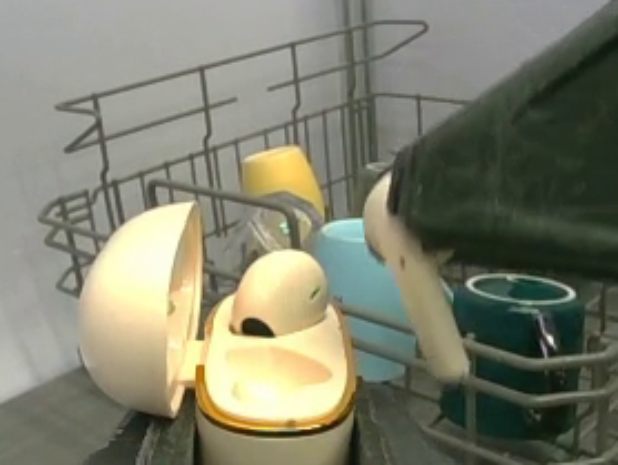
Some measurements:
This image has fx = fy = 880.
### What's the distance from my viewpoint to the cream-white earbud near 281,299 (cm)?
13.5 centimeters

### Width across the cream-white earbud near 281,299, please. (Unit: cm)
1.5 centimeters

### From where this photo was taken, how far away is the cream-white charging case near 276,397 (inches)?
4.6 inches

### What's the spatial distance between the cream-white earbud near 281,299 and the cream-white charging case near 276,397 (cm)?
2.3 centimeters

